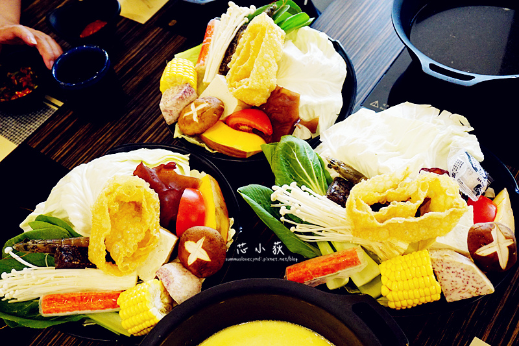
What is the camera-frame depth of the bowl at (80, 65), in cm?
77.5
